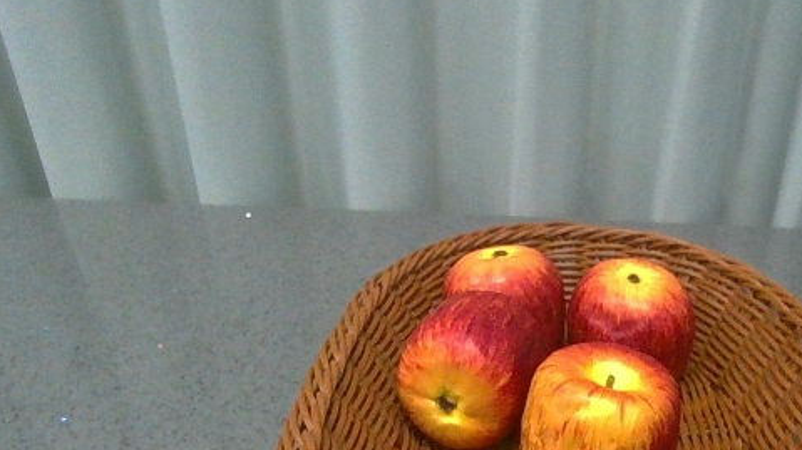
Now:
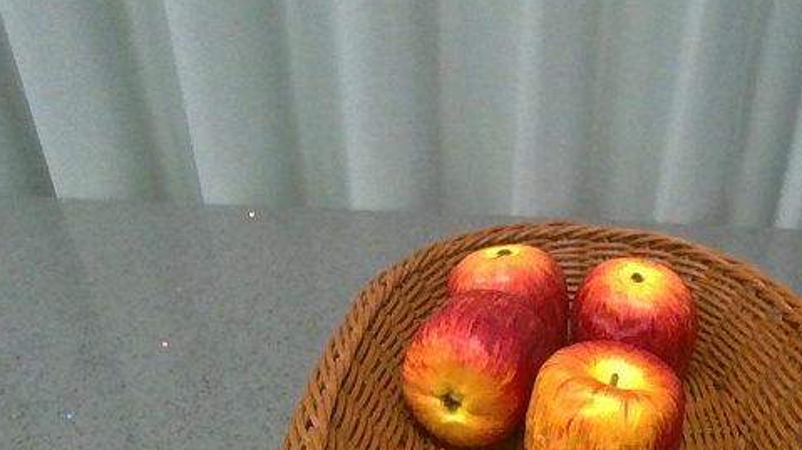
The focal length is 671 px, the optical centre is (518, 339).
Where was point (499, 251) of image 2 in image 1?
[495, 252]
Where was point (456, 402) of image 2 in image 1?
[451, 404]
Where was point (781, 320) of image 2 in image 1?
[778, 320]
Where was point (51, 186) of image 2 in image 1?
[46, 187]
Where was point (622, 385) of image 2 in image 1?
[618, 387]
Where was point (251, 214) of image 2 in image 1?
[248, 215]
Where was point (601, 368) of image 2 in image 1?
[598, 370]
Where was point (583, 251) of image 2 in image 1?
[580, 252]
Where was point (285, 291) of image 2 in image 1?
[281, 293]
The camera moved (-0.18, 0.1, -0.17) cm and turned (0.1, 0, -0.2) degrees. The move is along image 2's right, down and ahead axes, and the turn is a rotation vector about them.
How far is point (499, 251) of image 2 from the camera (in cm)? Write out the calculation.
Same point in image 1: (495, 252)
Lens distortion: small
Corrected for the turn = (495, 252) rotated by (-0.1, 0, 0.2) degrees = (495, 253)
Disparity in x = 495 - 499 = -4 px, too small to triangulate
Estimated depth ≈ 36.9 cm
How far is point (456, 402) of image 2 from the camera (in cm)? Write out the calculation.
Same point in image 1: (451, 404)
Lens distortion: small
Corrected for the turn = (451, 404) rotated by (-0.1, 0, 0.2) degrees = (451, 405)
Disparity in x = 451 - 456 = -5 px, too small to triangulate
Estimated depth ≈ 30.4 cm
